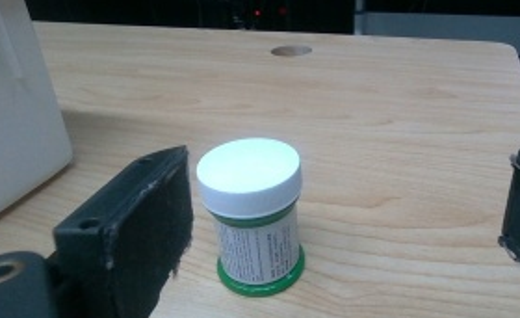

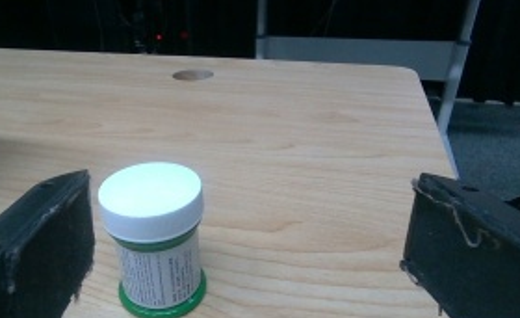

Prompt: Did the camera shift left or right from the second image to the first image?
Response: left

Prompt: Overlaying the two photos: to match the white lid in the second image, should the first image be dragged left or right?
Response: left

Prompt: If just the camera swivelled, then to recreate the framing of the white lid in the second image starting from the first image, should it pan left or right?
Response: right

